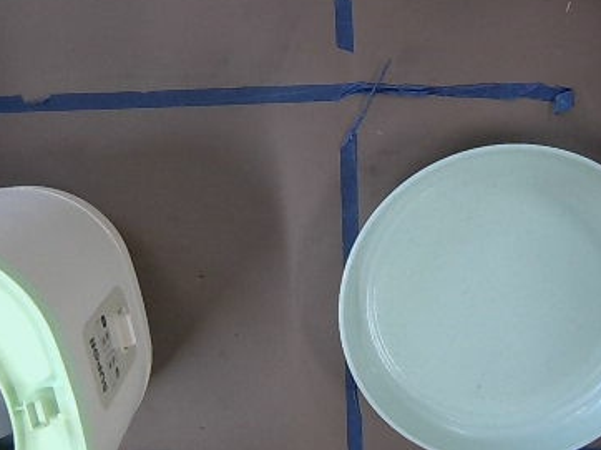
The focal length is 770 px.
Please tell me the depth of point <424, 171> as seen from the camera. Use millimetres. A rough figure will do. Digits only.
429
Range to point <409, 284>, in millimetres? A rough figure will do. Digits only.
459
Find the cooker and give the pixel. If something is missing from the image, reply "skip".
<58, 288>
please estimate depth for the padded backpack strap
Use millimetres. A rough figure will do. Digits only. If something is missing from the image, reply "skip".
skip
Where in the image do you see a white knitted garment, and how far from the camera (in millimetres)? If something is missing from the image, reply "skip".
skip
